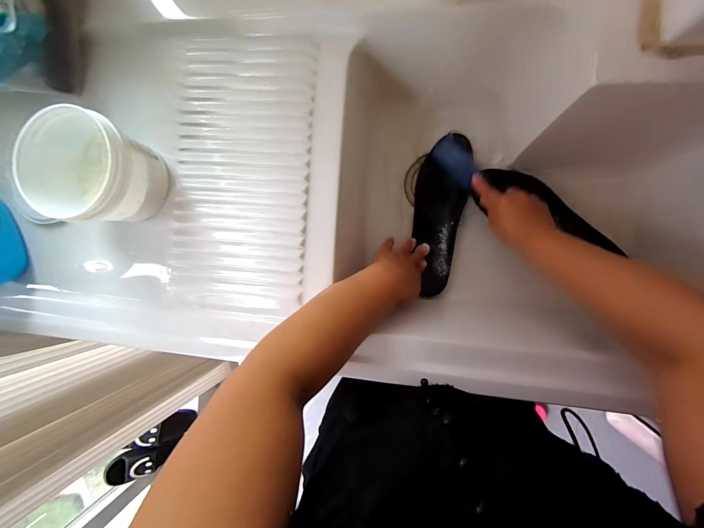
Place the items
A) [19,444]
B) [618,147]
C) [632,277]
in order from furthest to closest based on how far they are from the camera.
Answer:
[19,444], [618,147], [632,277]

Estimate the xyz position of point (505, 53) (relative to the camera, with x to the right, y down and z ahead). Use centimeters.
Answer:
(21.5, -29.4, 45.1)

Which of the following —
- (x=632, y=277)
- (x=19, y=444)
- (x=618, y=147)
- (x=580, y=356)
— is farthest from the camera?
(x=19, y=444)

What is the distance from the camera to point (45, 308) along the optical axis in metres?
0.497

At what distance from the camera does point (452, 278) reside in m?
0.559

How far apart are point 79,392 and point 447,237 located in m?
0.817

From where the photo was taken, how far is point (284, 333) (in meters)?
0.308

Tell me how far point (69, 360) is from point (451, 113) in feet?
2.869

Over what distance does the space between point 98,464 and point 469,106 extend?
1066 mm

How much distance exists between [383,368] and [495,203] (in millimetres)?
284

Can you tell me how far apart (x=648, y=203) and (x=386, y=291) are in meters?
0.419

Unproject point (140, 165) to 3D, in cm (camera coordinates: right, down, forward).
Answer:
(-25.5, -11.9, 38.8)

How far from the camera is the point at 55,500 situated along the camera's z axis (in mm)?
652

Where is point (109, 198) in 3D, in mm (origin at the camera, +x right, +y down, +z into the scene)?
(-272, -74, 361)

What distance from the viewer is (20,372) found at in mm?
575

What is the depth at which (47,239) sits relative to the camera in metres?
0.473

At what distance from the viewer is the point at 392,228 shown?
0.584 meters

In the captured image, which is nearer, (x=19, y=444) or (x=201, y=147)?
(x=201, y=147)

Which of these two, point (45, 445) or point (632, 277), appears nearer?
point (632, 277)

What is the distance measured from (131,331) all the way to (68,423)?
287mm

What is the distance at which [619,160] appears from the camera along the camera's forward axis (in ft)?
1.649

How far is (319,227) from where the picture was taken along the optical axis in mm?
417

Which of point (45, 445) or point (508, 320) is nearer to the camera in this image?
point (508, 320)
